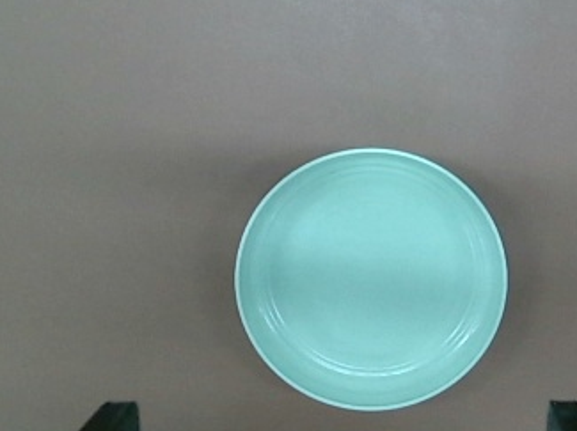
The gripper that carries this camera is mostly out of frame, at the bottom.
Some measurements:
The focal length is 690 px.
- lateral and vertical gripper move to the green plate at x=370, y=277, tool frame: 0.005 meters left, then 0.061 meters down.
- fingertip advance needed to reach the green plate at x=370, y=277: 0.355 meters.
